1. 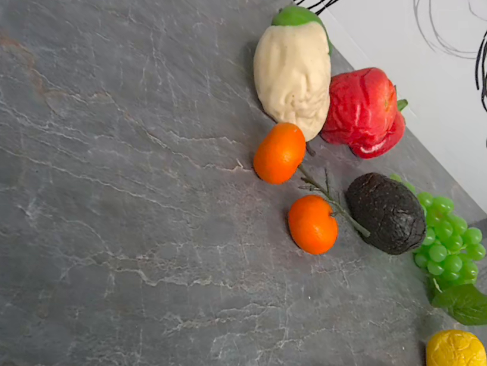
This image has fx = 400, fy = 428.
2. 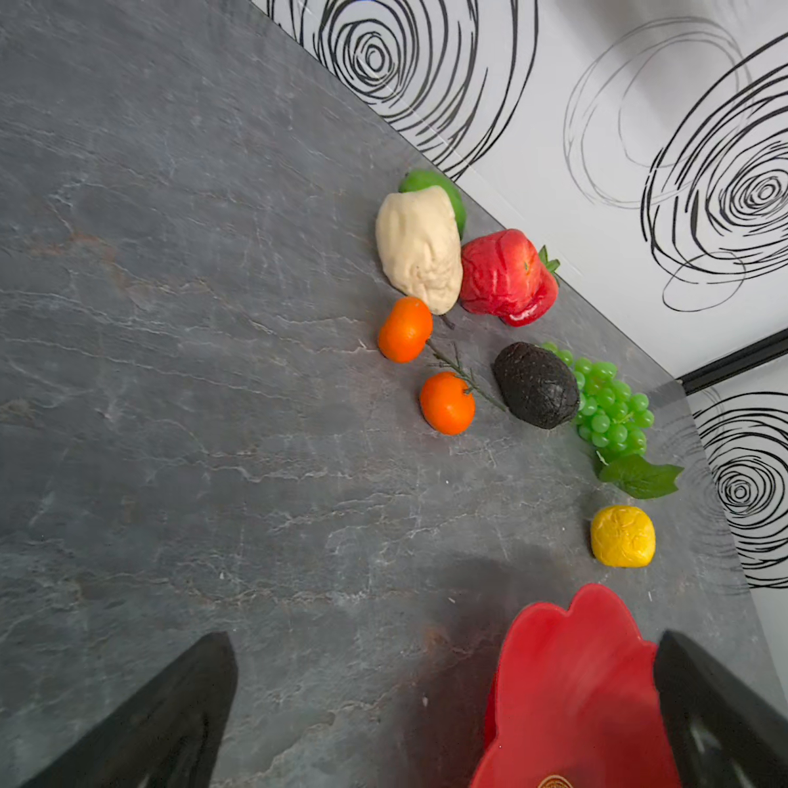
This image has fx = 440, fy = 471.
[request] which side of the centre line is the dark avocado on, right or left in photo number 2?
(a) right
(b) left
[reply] a
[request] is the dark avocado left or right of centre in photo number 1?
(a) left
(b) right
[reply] b
